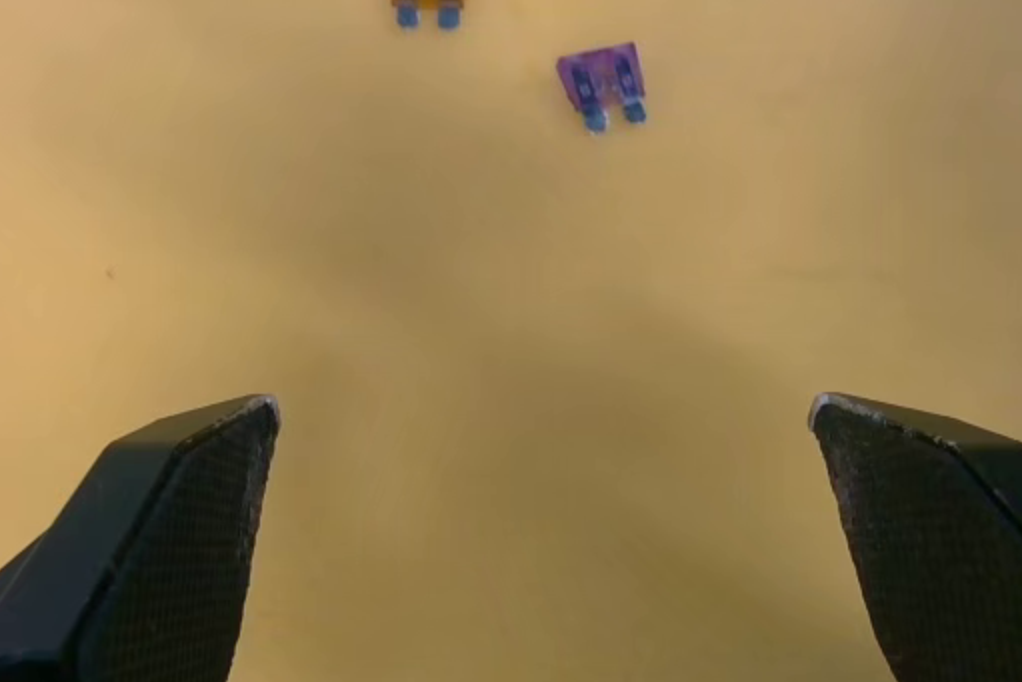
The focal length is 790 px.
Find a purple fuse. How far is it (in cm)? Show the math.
Position in the image: (601, 79)
Opposite edges: (569, 97), (641, 82)
Apparent span = sqrt((641 - 569)**2 + (97 - 82)**2) = 74 px
True span ~ 1.7 cm
Depth = focal length * true span / apparent span = 790 * 1.7 / 74 = 18.1 cm
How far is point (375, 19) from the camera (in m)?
0.18
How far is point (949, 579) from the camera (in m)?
0.07
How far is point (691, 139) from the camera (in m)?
0.18
